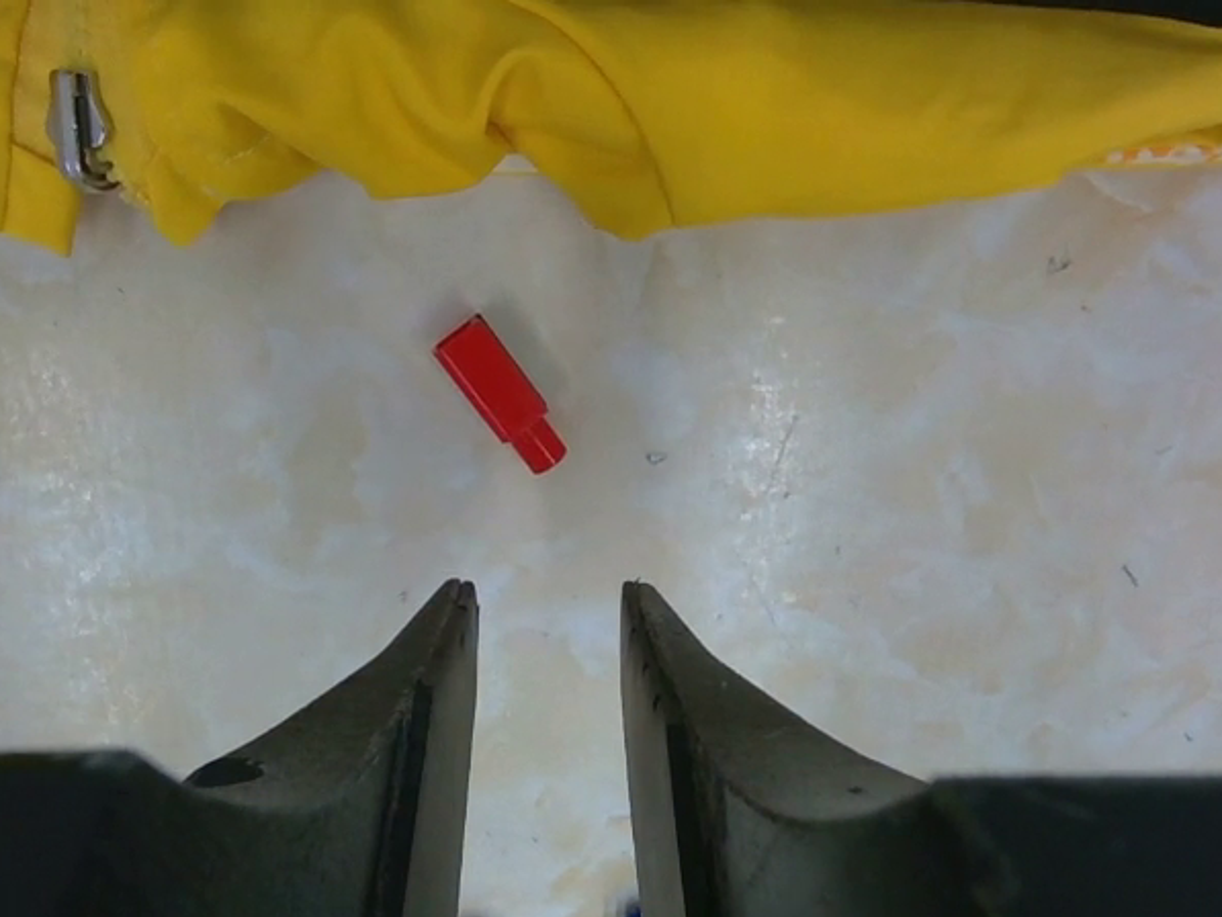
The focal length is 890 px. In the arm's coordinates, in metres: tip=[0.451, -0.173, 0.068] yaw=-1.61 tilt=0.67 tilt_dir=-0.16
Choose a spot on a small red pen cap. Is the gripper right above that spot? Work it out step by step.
Small red pen cap: at (500, 394)
Spot straight below the gripper: (526, 533)
Error right in the picture ≈ -0.006 m
Error up in the picture ≈ 0.032 m
Picture right, in the arm's axes = (cos(yaw), sin(yaw)) = (cos(-1.61), sin(-1.61)) = (-0.039, -0.999)
Picture up, in the arm's axes = (-sin(yaw), cos(yaw)) = (0.999, -0.039)
Move = error right * picture right + error up * picture up = -0.006 * (-0.039, -0.999) + 0.032 * (0.999, -0.039) = (0.032, 0.005) m
Target = tip + move = (0.451, -0.173) + (0.032, 0.005) = (0.483, -0.168) m
Length of the move = sqrt(0.032^2 + 0.005^2) = 0.032 m
Lined up (within 0.02 m)? 0.032 >= 0.02, so no
